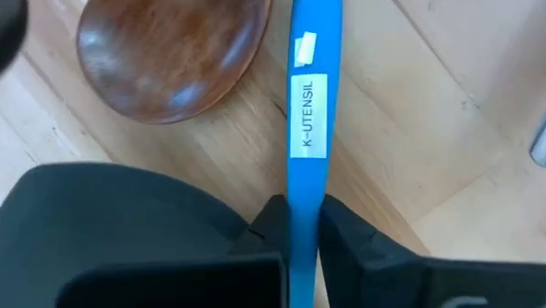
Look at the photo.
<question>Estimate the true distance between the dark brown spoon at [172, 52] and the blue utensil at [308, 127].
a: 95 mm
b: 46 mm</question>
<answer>b</answer>
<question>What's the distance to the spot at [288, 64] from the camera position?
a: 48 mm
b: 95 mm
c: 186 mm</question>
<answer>b</answer>
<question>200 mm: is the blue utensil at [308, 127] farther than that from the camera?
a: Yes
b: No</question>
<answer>b</answer>
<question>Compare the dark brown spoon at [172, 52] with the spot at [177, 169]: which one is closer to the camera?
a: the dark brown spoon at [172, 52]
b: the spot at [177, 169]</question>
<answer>a</answer>
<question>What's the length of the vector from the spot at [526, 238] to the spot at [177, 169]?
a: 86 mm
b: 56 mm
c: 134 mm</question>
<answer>c</answer>
